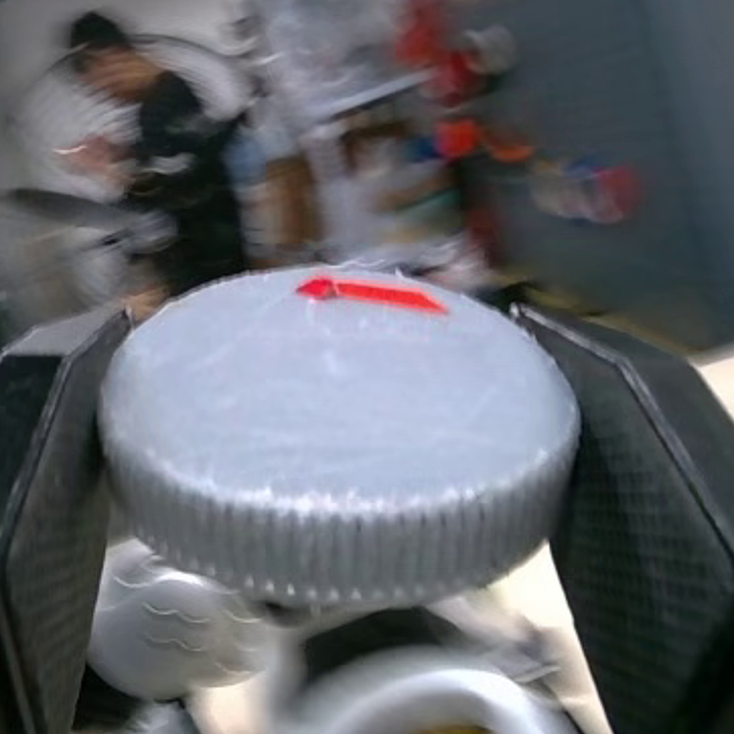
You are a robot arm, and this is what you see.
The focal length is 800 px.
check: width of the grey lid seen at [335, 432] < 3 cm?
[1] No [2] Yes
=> 1
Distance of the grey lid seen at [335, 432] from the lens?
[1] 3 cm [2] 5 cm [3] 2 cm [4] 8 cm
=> 4
